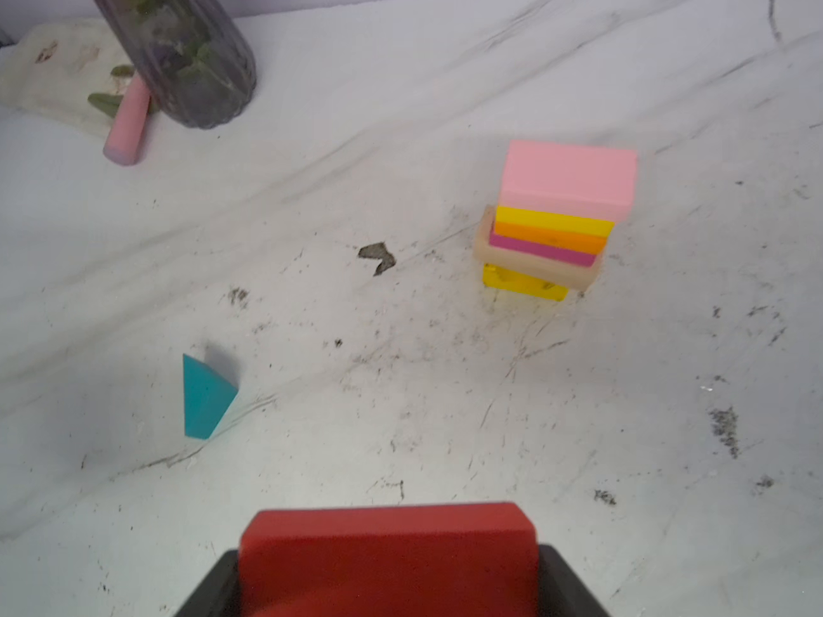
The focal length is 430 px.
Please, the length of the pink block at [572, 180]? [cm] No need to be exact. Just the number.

6

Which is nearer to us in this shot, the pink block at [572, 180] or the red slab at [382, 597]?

red slab

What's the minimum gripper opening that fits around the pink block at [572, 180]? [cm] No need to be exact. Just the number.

3

